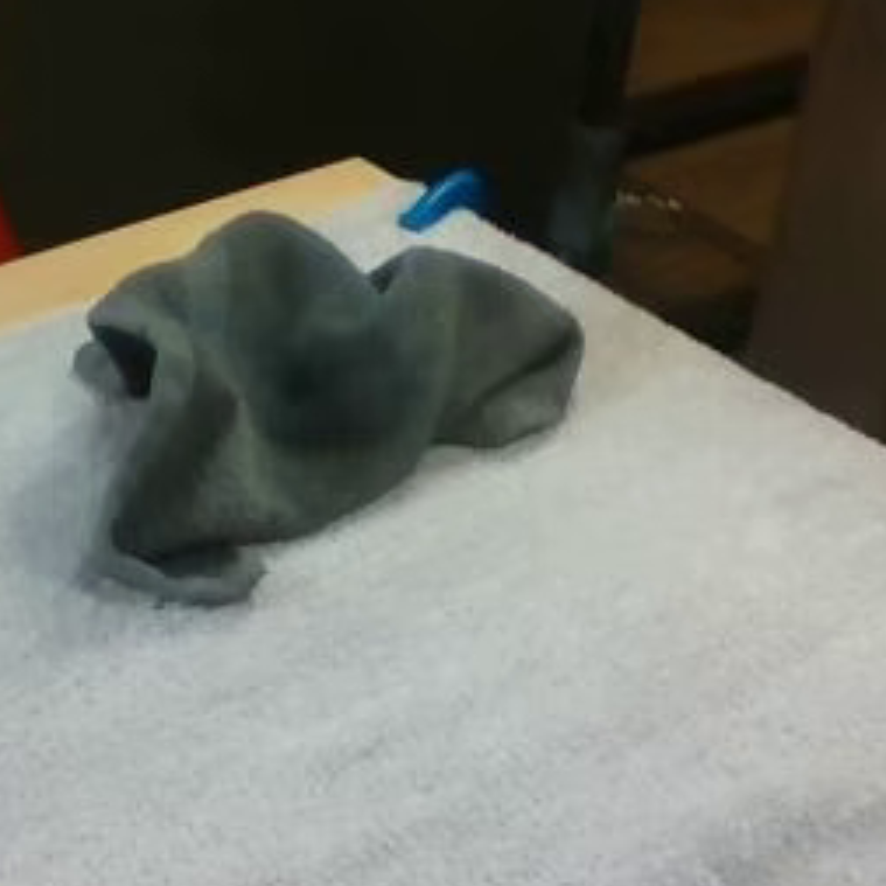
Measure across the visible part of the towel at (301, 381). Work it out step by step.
True size ≈ 10.7 cm
Edge pixels: (219, 231), (368, 501)
Size in the image = √((368 − 219)² + (501 − 231)²) = 308 px
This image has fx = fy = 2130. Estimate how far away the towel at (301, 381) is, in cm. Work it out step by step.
Depth = focal length × true size ÷ size in the image = 2130 × 10.7 ÷ 308 = 74.0 cm
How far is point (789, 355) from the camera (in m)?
1.676
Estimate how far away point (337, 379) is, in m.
0.735
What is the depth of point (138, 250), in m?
0.885
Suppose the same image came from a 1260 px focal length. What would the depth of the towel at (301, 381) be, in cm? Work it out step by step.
Depth = focal length × true size ÷ size in the image = 1260 × 10.7 ÷ 308 = 43.8 cm
